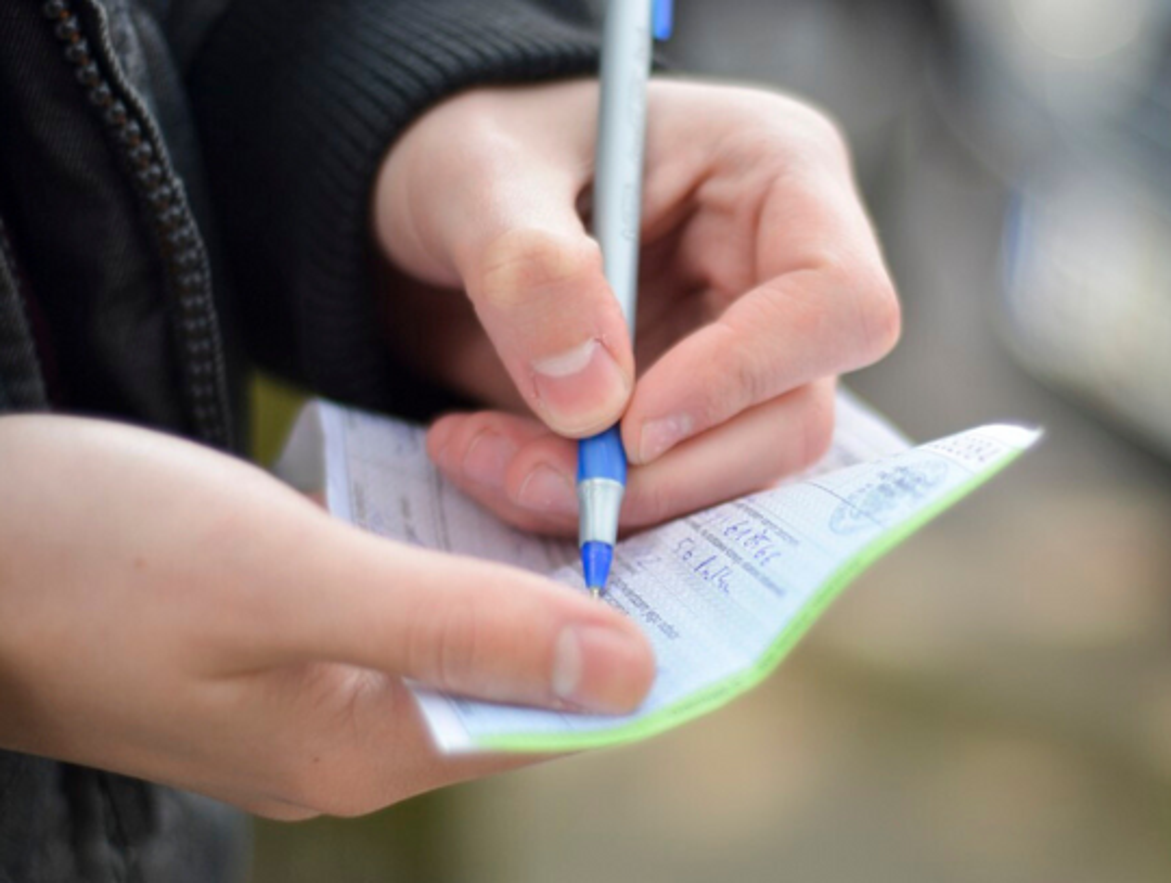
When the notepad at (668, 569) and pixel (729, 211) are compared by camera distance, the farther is pixel (729, 211).
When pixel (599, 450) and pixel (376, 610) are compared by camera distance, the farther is pixel (599, 450).
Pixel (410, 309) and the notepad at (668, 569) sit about one hundred thirty-nine millimetres from each other.
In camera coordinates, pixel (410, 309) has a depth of four hundred twenty-eight millimetres.
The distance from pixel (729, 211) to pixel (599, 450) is seventy-five millimetres.
